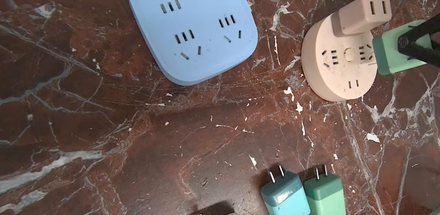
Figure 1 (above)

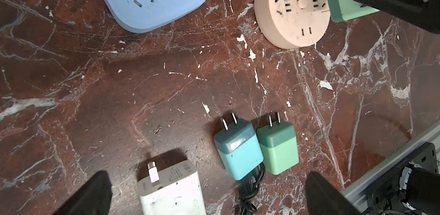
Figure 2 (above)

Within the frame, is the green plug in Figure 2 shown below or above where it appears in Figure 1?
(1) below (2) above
2
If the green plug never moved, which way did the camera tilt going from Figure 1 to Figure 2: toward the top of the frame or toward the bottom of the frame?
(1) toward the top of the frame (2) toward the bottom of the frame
2
